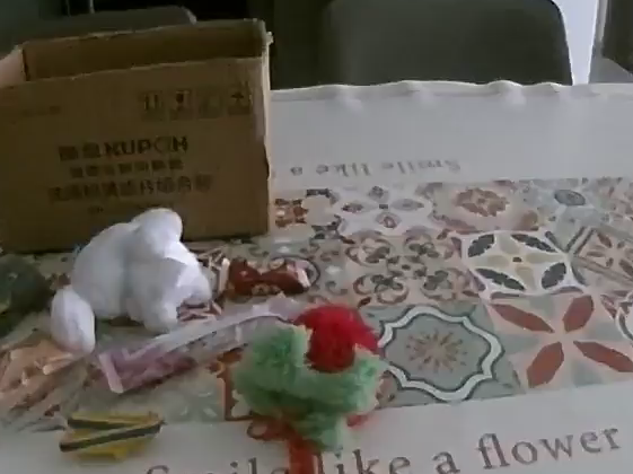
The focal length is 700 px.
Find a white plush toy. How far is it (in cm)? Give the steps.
Pixel: (134, 268)
Opposite edges: (51, 318), (193, 254)
Size in pixels = √((193 − 51)² + (318 − 254)²) = 156 px
Physical size ≈ 10.5 cm
Distance from the camera = focal length × physical size / size in pixels = 700 × 10.5 / 156 = 47.1 cm
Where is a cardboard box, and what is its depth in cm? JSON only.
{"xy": [96, 130], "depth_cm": 49.8}
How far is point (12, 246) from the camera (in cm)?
55.0
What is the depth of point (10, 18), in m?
1.608
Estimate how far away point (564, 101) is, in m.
0.847
